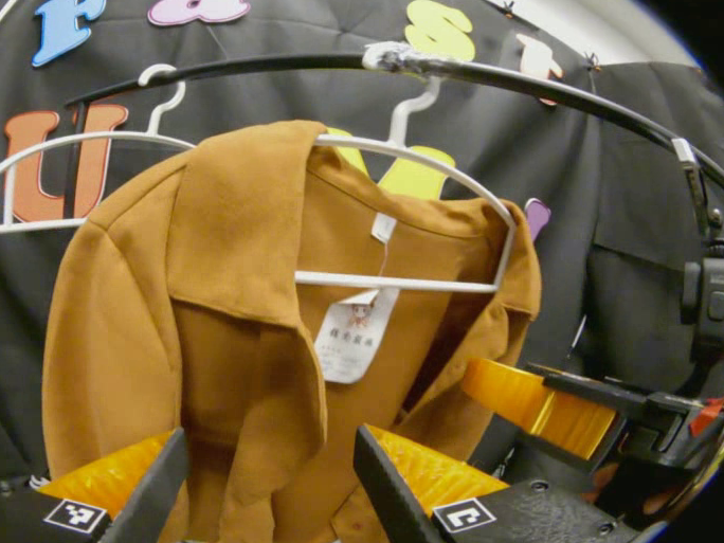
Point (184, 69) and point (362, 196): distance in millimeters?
214 mm
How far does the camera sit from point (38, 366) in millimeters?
492 mm
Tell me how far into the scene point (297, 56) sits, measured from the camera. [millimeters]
193 mm
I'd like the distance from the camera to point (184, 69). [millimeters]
219 mm
